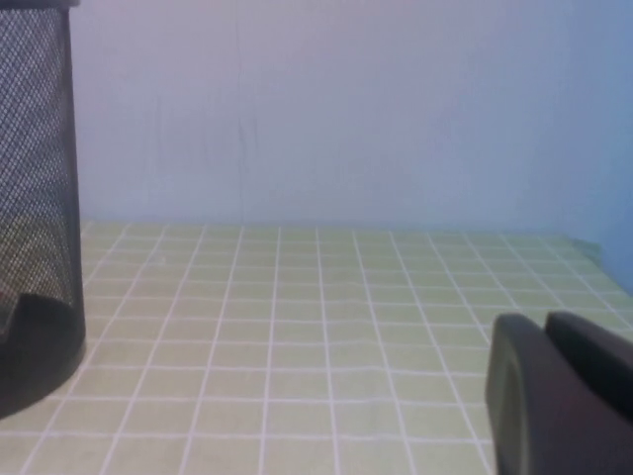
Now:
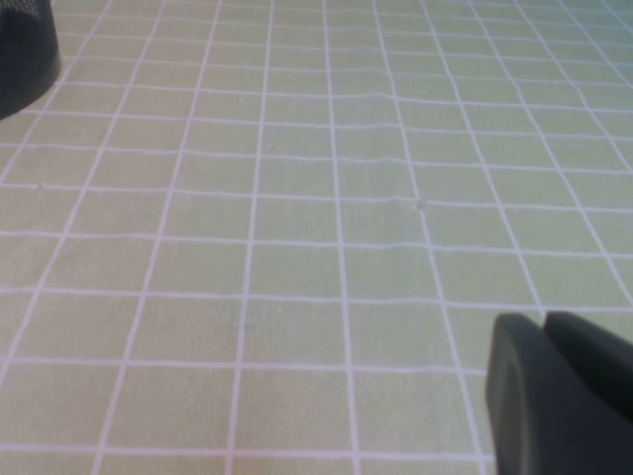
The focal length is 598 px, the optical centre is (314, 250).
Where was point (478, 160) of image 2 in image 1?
[469, 434]
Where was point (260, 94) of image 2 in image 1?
[265, 370]
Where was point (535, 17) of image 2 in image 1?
[507, 285]
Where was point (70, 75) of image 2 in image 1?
[94, 358]
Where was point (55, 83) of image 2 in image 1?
[79, 367]
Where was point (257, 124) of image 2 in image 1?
[262, 401]
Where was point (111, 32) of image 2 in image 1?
[133, 313]
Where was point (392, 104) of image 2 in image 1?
[385, 376]
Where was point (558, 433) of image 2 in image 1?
on the gripper
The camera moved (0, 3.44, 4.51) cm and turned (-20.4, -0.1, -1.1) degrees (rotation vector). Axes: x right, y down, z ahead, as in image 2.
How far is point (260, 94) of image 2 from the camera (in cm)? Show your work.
In image 1: (265, 370)
Lens distortion: small
Without the rotation = (265, 370) rotated by (20.4, 0.1, 1.1) degrees = (266, 154)
Parallax in y = 154 - 94 = 60 px
Pixels from centre = 154 - 250 = -96 px
Depth = (focal length * move down - pixels from centre * move ahead) / parallax = (598 * 3.44 - (-96) * 4.51) / 60 = (2057.12 - (-432.96)) / 60 = 2490.08 / 60 = 41.5 cm
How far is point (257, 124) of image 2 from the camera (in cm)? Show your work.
In image 1: (262, 401)
Lens distortion: small
Without the rotation = (262, 401) rotated by (20.4, 0.1, 1.1) degrees = (264, 184)
Parallax in y = 184 - 124 = 60 px
Pixels from centre = 184 - 250 = -66 px
Depth = (focal length * move down - pixels from centre * move ahead) / parallax = (598 * 3.44 - (-66) * 4.51) / 60 = (2057.12 - (-297.66)) / 60 = 2354.78 / 60 = 39.2 cm
